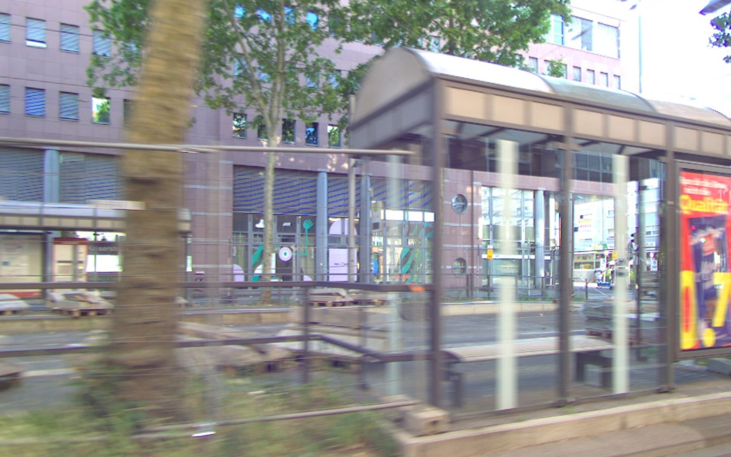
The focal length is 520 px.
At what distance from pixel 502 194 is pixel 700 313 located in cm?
274

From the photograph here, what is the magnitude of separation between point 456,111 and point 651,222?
2.48 m

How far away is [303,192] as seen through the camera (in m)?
29.9

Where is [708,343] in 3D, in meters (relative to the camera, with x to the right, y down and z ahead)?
(3.45, 1.12, 5.30)

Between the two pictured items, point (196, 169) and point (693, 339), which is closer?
point (196, 169)

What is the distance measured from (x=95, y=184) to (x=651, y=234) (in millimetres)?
25610

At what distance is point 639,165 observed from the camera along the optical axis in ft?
22.4

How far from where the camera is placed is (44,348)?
823 cm

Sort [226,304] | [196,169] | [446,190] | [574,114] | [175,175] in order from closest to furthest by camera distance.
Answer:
[196,169]
[175,175]
[574,114]
[226,304]
[446,190]

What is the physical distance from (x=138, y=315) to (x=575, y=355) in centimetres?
428

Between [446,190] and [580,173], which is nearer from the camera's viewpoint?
[580,173]

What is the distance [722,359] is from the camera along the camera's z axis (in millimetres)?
5860

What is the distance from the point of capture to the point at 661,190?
5119mm

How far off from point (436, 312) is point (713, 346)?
10.8 ft

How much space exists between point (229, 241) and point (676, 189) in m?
24.7

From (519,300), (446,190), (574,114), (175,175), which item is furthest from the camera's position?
(446,190)

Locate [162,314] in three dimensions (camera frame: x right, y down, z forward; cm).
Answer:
(-136, 55, 338)

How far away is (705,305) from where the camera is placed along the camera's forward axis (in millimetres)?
5333

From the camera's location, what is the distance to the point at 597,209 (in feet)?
235

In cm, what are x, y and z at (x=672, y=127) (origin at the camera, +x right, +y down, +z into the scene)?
(297, -94, 519)

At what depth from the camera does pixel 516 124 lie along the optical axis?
427cm

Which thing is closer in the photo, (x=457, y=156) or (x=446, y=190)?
(x=457, y=156)

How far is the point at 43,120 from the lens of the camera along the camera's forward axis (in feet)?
79.1
